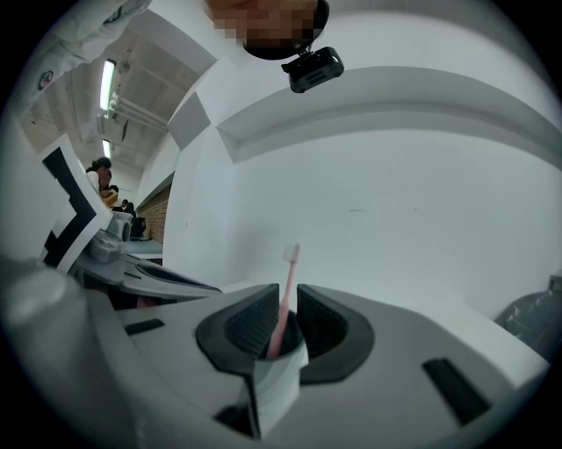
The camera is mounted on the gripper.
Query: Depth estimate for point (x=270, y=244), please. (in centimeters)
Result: approximately 50.5 cm
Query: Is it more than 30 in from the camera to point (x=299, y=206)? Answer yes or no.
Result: no
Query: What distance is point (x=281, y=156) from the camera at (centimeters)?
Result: approximately 50.6 cm
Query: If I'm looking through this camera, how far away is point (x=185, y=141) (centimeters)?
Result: approximately 60.4 cm
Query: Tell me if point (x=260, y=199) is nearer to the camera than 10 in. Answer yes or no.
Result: no
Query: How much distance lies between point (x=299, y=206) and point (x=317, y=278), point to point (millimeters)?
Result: approximately 254 mm
